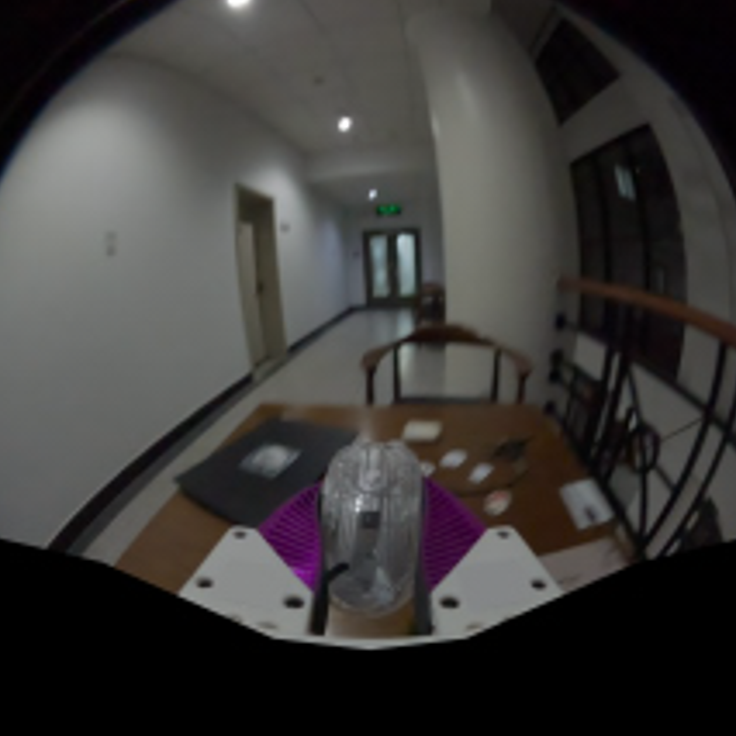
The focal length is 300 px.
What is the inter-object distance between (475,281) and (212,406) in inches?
90.76

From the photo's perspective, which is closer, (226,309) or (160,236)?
(160,236)

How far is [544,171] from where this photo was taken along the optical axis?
107.8 cm

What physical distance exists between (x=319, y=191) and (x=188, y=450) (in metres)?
4.77

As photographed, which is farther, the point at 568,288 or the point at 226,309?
the point at 226,309

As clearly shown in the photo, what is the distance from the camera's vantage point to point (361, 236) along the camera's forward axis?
6.62 meters

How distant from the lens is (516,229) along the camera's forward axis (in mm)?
1239

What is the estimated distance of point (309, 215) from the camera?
440.5 cm

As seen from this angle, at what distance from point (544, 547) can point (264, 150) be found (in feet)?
13.03

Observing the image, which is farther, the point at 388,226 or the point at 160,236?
the point at 388,226

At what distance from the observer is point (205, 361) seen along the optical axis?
92.04 inches

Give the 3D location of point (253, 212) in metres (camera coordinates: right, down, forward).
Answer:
(-1.411, -1.935, 3.202)

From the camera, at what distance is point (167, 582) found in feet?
0.79

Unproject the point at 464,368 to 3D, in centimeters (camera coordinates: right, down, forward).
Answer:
(59.5, -0.3, 180.1)

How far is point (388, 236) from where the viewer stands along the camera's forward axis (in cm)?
649.7

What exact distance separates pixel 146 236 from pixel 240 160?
150.7 centimetres

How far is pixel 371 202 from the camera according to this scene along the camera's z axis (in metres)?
6.15

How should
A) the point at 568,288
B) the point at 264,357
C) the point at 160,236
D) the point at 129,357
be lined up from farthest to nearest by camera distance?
the point at 264,357
the point at 160,236
the point at 129,357
the point at 568,288

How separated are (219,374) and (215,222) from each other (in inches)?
55.11

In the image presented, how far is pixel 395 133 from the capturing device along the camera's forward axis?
3.23 metres

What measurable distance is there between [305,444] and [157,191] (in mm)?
2136

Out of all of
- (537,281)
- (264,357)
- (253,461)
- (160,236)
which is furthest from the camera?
(264,357)

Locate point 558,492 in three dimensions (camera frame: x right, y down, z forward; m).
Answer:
(0.301, 0.195, 0.378)
